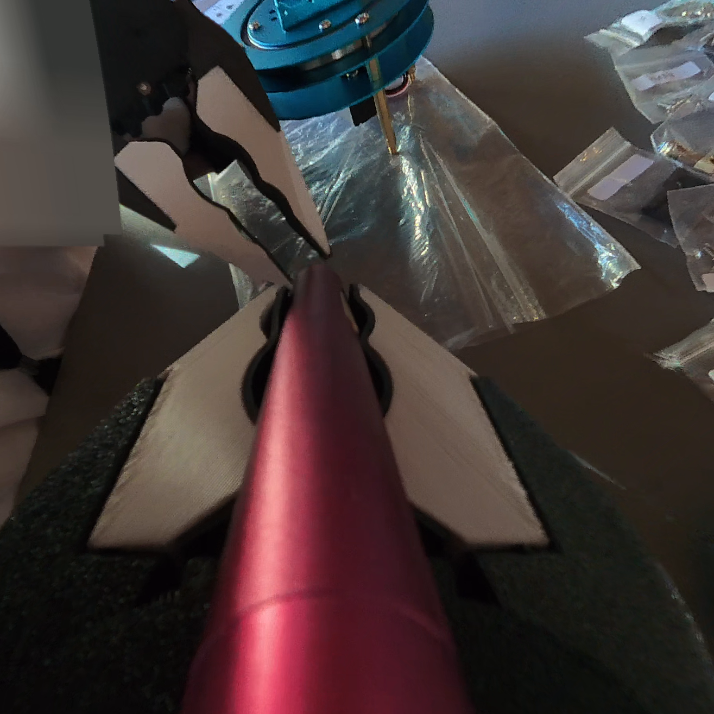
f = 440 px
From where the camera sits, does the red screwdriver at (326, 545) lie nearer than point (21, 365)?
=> yes
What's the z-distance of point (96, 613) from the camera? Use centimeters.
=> about 5.4 centimeters
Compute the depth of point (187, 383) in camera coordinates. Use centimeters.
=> about 9.0 centimeters
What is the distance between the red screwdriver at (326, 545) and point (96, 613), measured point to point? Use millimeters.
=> about 33 millimeters
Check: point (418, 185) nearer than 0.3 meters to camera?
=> yes
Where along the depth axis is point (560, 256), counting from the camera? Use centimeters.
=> about 20.3 centimeters
